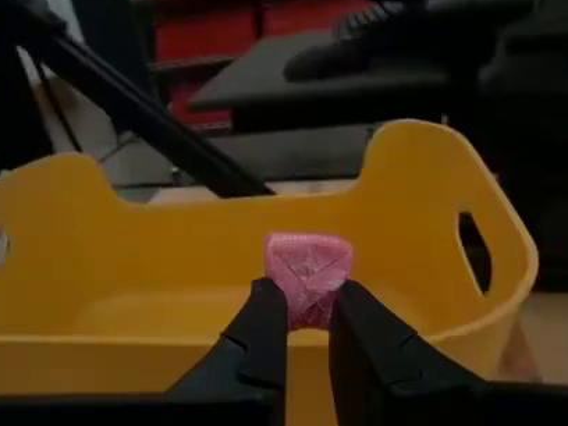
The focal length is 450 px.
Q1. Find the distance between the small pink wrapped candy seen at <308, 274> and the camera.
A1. 0.100 m.

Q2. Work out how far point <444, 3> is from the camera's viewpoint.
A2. 0.558 m.

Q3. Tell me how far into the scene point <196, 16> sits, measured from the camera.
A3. 2.113 m.

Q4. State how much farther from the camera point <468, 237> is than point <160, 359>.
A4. 0.194 m.

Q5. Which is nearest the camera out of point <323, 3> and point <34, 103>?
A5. Point <34, 103>.

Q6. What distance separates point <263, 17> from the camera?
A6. 2.103 m.

